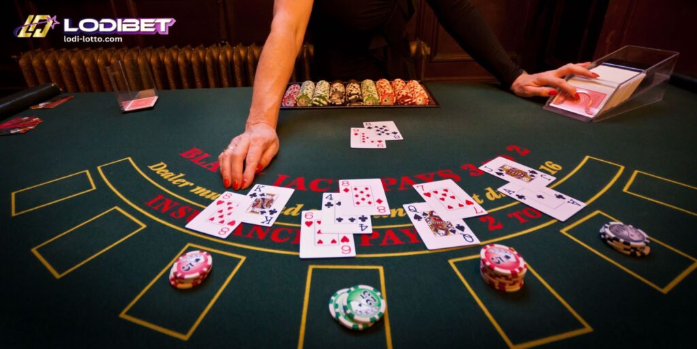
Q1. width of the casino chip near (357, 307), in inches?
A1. I'd put it at 1.4 inches.

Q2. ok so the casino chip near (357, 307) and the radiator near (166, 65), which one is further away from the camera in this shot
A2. My answer is the radiator.

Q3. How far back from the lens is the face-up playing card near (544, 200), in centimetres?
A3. Roughly 45.2 centimetres from the viewpoint.

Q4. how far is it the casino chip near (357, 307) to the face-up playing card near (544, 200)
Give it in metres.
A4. Straight line: 0.247 metres.

